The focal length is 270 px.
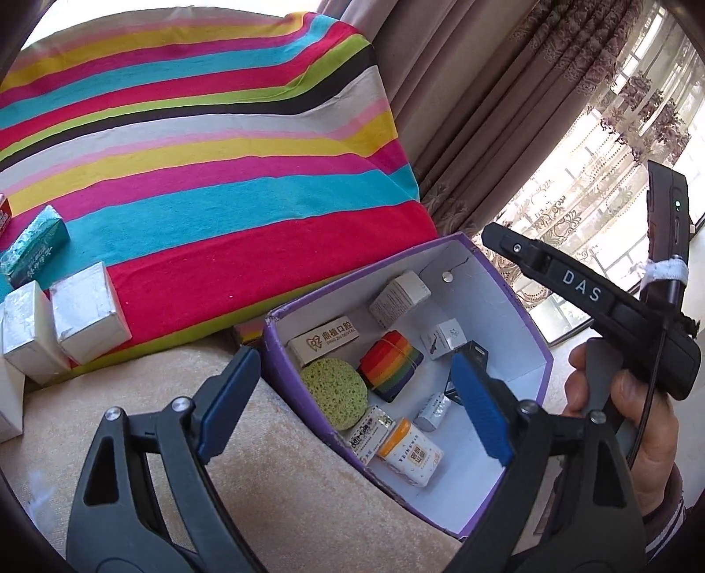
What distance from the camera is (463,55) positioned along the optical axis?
1.737 feet

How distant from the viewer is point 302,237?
0.232 meters

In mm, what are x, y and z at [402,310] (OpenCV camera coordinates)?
(54, 41, 312)

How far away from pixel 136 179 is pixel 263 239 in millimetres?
148

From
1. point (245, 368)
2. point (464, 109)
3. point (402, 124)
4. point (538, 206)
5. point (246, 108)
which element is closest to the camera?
point (245, 368)

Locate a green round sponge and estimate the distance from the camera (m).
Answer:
[335, 392], 0.257 m

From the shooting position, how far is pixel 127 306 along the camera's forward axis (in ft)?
0.419

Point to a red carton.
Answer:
(4, 216)

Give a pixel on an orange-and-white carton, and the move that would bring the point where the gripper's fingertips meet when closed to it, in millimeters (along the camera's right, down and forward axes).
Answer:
[410, 454], offset (56, 148, 99)

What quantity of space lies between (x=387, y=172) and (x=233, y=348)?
1.041 feet

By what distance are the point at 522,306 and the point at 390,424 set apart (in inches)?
9.42

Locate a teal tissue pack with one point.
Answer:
(35, 247)

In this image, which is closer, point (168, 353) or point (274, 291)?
point (168, 353)

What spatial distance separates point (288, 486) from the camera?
88 millimetres

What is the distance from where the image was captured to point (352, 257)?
0.244 metres

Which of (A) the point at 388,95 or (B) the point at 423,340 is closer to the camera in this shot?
(B) the point at 423,340

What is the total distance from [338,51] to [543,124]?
66.9cm

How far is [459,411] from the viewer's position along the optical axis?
316 millimetres

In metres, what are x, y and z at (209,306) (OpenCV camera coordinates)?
(-0.097, 0.020, 0.159)

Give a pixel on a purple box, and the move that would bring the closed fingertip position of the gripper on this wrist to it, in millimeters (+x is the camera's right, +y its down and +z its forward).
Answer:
(500, 282), offset (204, -26, 213)

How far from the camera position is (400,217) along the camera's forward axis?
0.322 metres

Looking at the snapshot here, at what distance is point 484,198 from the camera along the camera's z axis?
83.6cm

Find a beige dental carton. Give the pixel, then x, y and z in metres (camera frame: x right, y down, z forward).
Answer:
[328, 341], at (-0.030, 0.071, 0.284)
